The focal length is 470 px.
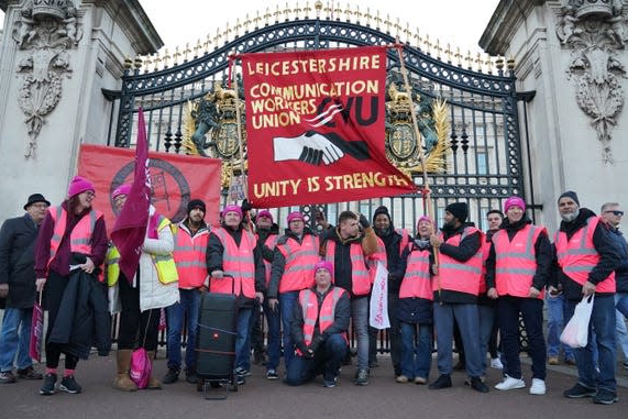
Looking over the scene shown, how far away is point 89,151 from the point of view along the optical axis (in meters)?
7.69

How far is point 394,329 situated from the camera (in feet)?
18.9

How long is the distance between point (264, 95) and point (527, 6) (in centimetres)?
582

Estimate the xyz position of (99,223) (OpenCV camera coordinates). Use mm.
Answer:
(-2072, 139, 4532)

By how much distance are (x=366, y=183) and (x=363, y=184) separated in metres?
0.04

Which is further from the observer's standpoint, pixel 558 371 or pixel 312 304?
pixel 558 371

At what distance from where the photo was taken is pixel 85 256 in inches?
173

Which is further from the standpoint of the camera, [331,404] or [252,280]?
[252,280]

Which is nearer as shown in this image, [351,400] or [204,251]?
[351,400]

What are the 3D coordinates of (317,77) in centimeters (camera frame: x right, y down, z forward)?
(4, -177, 632)

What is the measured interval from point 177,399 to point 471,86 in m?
7.57

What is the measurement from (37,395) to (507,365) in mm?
4652

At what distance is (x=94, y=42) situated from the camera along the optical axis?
882 cm

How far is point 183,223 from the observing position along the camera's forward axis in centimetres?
555

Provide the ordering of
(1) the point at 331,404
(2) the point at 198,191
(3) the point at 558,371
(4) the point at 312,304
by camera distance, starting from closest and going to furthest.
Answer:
1. (1) the point at 331,404
2. (4) the point at 312,304
3. (3) the point at 558,371
4. (2) the point at 198,191

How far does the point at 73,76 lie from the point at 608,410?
9.30 meters

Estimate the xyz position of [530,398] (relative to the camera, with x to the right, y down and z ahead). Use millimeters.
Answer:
(2098, 1832, 4507)

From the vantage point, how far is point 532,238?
4989 millimetres

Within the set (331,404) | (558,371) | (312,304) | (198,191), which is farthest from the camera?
(198,191)

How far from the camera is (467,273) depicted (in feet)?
16.4

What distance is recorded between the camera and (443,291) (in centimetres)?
505

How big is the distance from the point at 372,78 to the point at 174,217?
13.1 ft

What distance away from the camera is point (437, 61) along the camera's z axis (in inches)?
358
